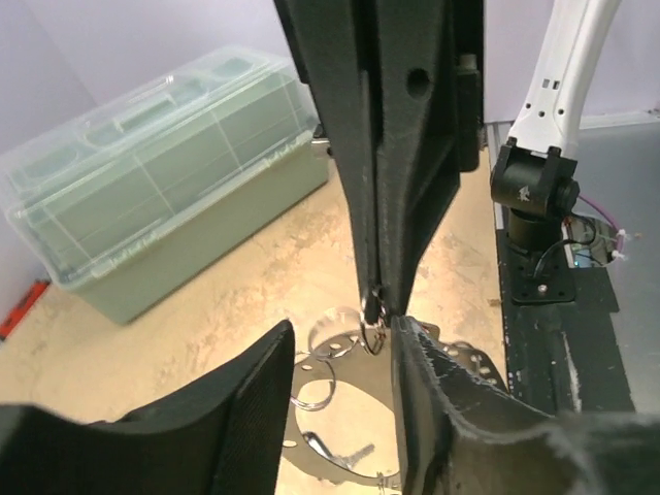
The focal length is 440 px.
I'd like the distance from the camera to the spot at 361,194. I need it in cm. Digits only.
14.7
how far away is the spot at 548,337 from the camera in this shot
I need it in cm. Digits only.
45.6
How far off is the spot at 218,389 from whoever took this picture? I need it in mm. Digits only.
92
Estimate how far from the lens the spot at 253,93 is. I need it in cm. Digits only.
60.7
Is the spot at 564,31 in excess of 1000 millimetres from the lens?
Nope
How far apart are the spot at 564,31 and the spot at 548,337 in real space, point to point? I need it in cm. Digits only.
31.0
